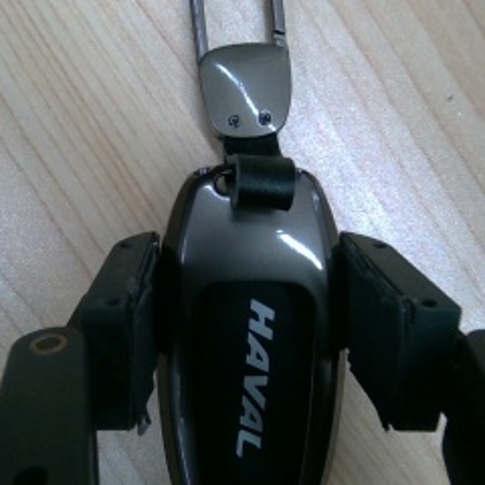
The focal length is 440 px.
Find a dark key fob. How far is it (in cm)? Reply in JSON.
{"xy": [249, 382], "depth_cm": 7.9}
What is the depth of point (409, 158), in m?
0.107
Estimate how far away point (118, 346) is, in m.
0.069
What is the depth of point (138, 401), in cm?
7.6
